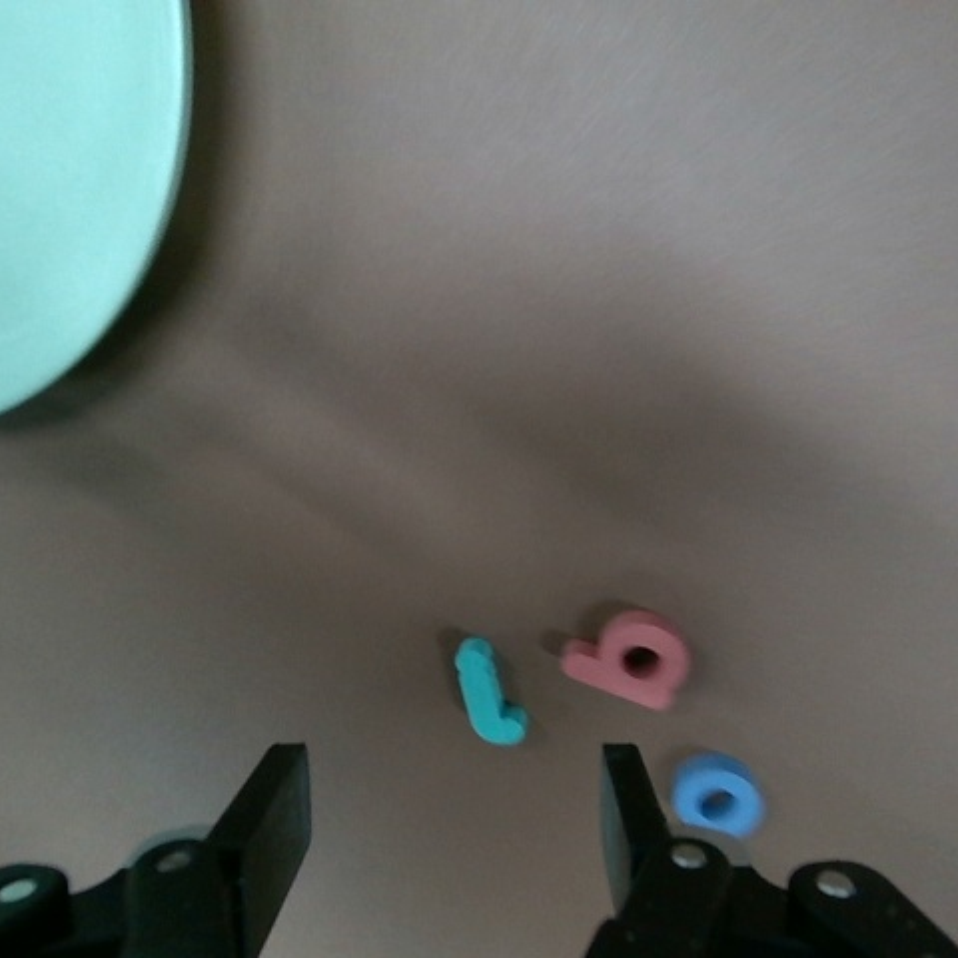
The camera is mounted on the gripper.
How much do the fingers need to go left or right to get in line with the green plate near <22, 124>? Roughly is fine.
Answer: 4 in left
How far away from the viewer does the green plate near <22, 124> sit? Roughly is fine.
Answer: 8 in
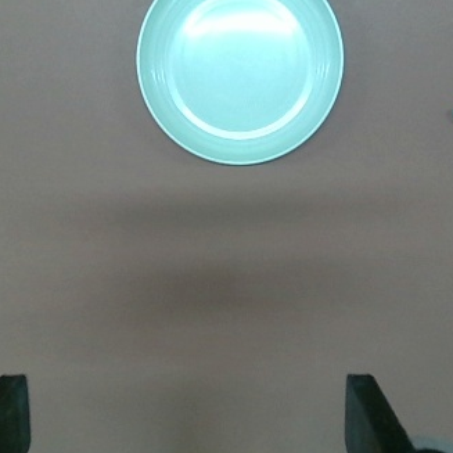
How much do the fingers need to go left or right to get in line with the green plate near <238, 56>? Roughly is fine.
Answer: 1 in right
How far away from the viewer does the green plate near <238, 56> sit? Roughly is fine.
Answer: 21 in
